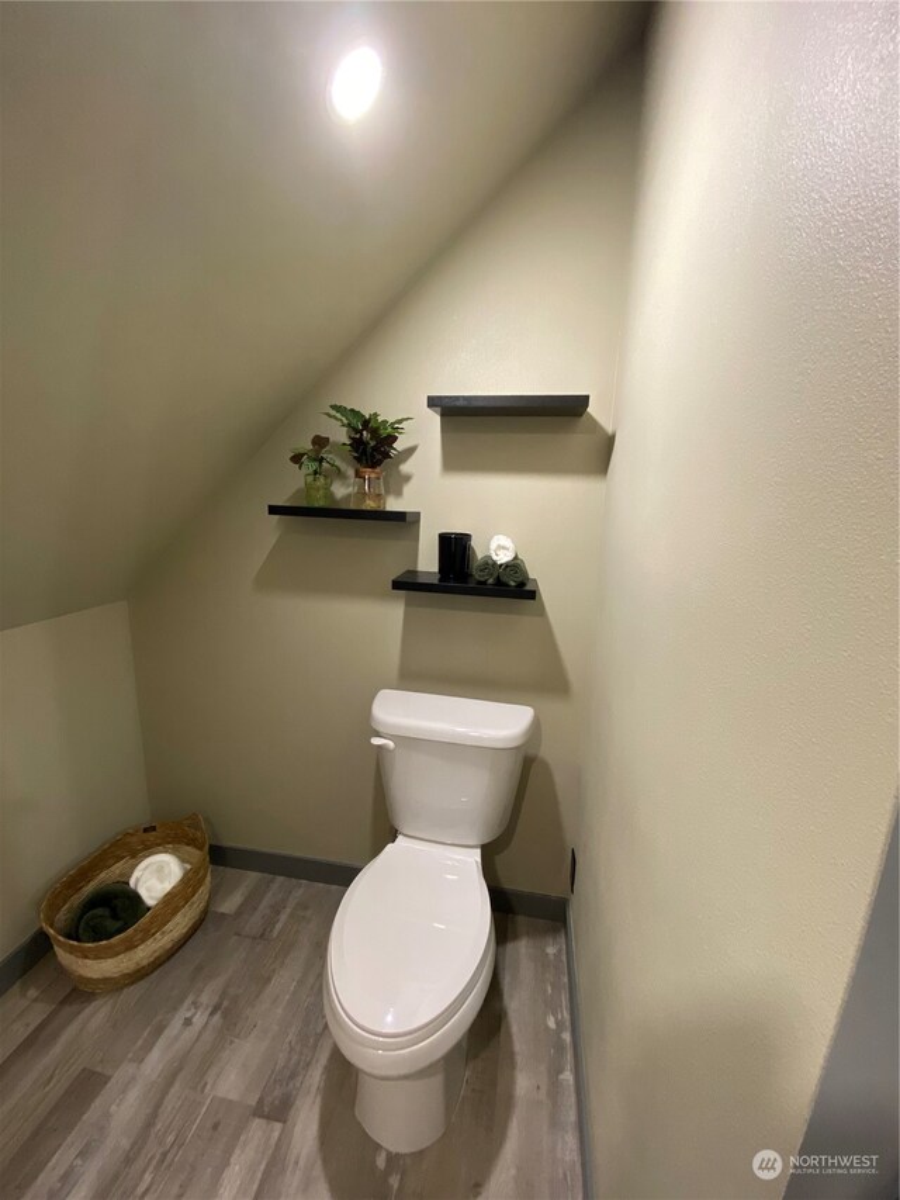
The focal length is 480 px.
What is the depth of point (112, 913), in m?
1.415
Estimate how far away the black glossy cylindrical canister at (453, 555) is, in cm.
135.0
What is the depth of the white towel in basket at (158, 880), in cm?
154.1
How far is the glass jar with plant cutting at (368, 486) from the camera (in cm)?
139.4
